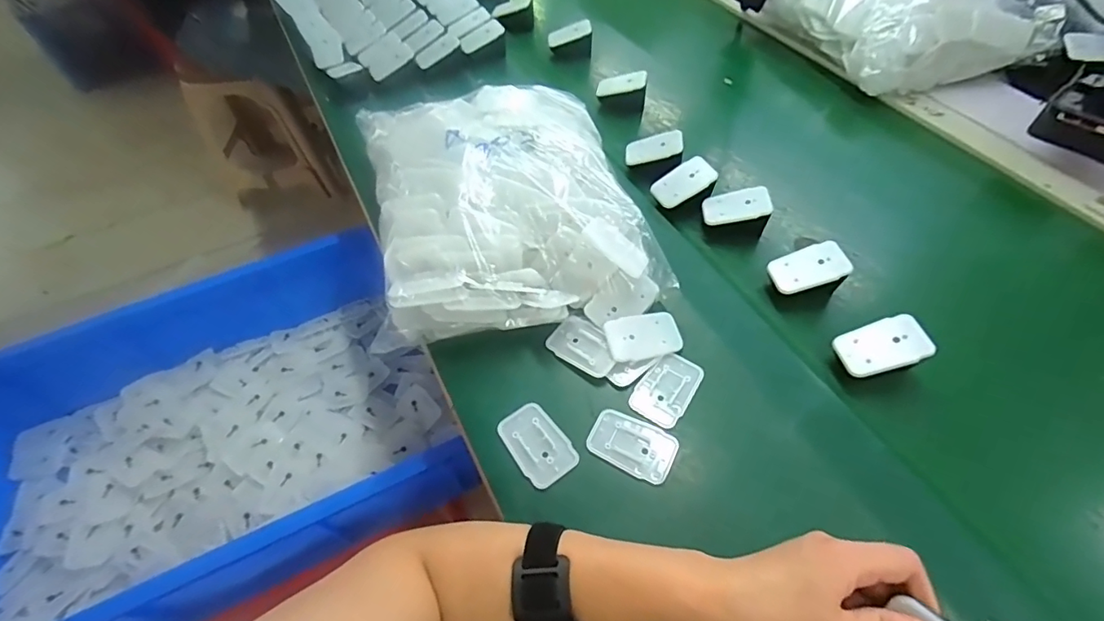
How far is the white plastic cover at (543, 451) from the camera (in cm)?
43.2
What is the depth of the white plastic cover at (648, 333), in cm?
47.2
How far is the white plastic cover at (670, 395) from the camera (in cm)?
45.9
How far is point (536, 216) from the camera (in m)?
0.490
